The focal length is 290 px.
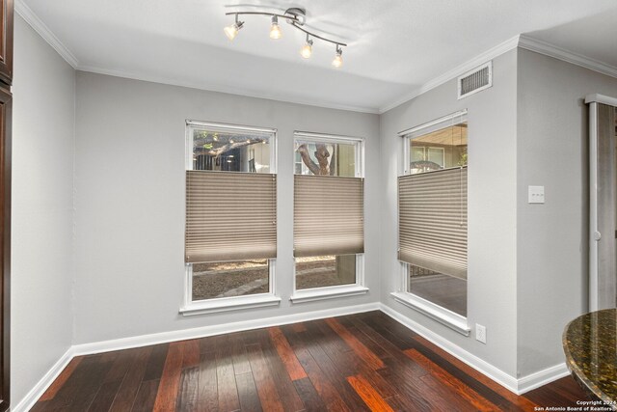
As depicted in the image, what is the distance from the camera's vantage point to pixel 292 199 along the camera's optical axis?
10.8ft

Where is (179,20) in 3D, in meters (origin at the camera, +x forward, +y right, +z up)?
(1.93, -0.86, 1.24)

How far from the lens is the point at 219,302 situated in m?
3.06

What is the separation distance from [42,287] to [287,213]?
211cm

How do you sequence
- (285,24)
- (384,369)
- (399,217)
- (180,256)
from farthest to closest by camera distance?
(399,217) → (180,256) → (384,369) → (285,24)

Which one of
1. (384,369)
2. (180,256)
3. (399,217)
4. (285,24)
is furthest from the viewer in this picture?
(399,217)

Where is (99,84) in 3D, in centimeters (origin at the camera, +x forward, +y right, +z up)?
(262, -189, 110)

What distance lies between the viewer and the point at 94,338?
8.58 feet

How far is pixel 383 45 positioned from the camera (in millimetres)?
2242

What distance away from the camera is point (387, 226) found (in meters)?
3.60

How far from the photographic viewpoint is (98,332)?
262 cm

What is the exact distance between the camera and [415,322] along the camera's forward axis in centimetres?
309

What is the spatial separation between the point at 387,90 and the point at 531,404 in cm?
291

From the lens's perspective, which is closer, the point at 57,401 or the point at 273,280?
the point at 57,401

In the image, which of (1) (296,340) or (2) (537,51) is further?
(1) (296,340)

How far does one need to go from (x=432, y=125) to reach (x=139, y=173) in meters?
2.93

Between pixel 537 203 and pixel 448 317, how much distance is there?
4.17 ft

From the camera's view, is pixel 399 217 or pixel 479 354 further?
pixel 399 217

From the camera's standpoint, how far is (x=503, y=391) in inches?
82.6

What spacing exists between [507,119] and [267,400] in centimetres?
268

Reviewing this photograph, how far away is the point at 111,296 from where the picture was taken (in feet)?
8.70

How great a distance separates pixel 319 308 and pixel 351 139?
2083mm

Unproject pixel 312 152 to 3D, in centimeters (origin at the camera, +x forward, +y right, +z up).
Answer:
(350, 5, 64)
